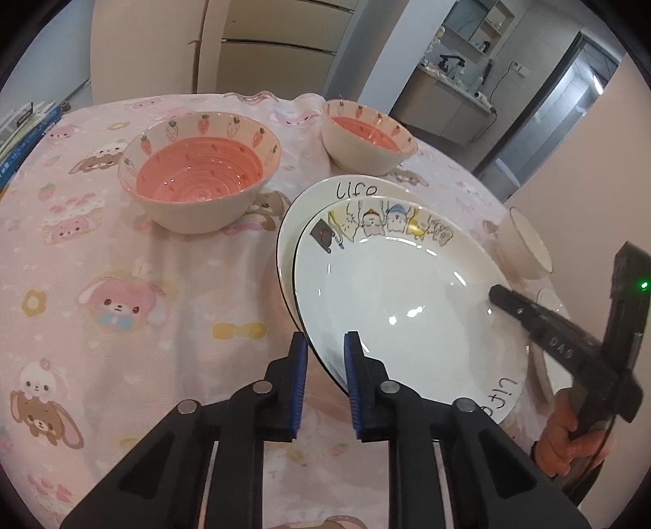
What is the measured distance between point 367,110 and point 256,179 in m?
0.206

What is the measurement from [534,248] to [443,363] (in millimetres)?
292

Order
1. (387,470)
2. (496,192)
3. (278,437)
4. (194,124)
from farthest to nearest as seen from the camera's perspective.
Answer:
(496,192), (194,124), (387,470), (278,437)

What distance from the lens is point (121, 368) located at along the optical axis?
0.105 metres

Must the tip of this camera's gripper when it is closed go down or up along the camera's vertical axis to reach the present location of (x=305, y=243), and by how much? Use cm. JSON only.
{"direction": "up", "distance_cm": 5.4}

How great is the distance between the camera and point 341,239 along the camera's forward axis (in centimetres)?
18.9

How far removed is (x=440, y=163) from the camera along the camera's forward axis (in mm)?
408

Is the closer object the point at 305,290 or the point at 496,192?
the point at 305,290

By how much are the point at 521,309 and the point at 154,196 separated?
1.049 feet

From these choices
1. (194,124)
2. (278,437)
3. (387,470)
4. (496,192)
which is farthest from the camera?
(496,192)

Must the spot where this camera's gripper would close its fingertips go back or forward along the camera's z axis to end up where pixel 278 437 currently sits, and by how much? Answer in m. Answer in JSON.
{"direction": "back", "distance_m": 0.067}

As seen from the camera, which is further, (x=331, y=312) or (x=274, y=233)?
(x=274, y=233)

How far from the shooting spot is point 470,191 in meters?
0.395

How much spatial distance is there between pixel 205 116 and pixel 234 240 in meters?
0.119

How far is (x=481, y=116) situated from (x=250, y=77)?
1600 millimetres

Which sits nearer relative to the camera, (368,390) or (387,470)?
(368,390)

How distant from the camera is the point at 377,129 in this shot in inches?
11.50

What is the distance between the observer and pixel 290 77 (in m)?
0.880

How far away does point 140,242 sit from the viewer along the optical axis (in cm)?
15.4

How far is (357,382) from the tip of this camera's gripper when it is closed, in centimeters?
5.0

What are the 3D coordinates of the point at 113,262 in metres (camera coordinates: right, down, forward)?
(-0.160, -0.009, 0.139)

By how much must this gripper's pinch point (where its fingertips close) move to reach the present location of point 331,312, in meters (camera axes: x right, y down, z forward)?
(0.004, -0.010, 0.030)

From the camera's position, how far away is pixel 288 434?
0.209 ft

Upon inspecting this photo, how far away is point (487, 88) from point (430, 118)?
0.829m

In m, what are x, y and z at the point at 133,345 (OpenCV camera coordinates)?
(-0.121, 0.045, 0.118)

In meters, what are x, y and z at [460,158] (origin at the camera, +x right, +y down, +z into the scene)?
(1.213, -1.034, 1.834)

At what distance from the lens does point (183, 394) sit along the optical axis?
11.5 centimetres
